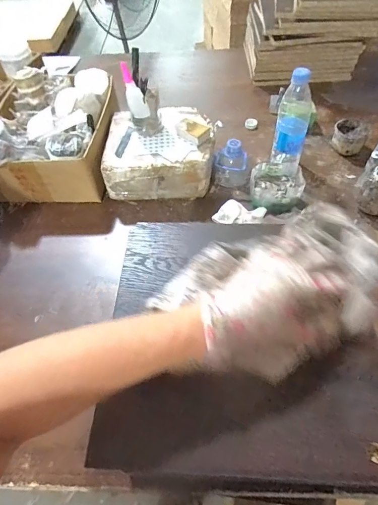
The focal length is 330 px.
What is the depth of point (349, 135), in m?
0.767
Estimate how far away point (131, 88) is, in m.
0.639
